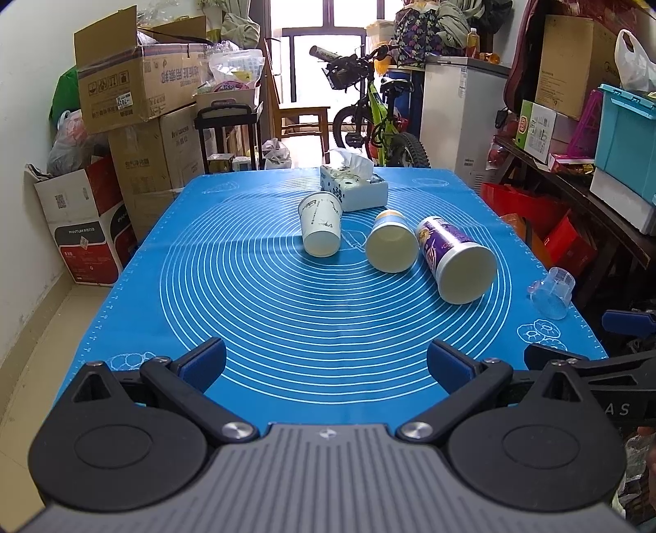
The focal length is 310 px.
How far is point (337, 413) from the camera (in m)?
0.250
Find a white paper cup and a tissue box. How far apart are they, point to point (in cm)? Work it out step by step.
White paper cup: at (320, 210), depth ~ 42.7 cm
Tissue box: at (356, 193), depth ~ 52.9 cm
Difference across the image ~ 7.9 cm
Depth difference = 52.9 - 42.7 = 10.2 cm
Total distance = sqrt(difference across the image**2 + depth difference**2) = sqrt(7.9**2 + 10.2**2) = 12.9 cm
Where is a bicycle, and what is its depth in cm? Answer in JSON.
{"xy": [390, 137], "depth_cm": 110.0}
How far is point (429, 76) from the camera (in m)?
1.610
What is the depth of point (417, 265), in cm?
42.2
